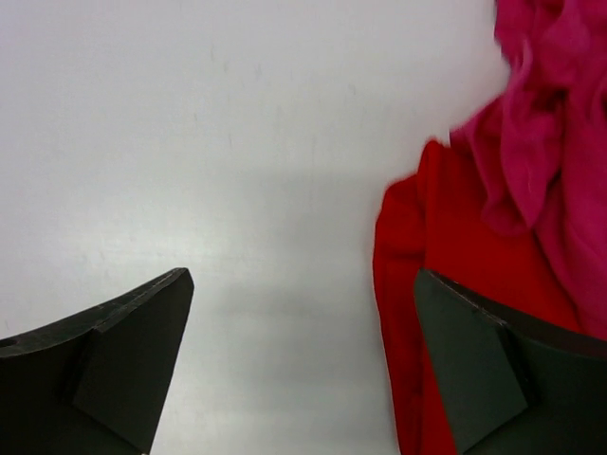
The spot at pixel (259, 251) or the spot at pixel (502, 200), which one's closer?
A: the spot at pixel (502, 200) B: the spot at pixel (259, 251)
A: the spot at pixel (502, 200)
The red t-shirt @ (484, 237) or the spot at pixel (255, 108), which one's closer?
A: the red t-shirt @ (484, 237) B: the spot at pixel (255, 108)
A: the red t-shirt @ (484, 237)
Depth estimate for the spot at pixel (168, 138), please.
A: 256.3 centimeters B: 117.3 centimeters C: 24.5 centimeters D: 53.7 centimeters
C: 24.5 centimeters
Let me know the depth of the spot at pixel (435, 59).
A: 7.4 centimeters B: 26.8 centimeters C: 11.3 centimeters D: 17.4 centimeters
B: 26.8 centimeters
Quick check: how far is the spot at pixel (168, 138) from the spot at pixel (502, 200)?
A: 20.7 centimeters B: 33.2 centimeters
A: 20.7 centimeters
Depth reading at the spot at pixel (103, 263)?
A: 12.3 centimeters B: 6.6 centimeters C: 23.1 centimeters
C: 23.1 centimeters
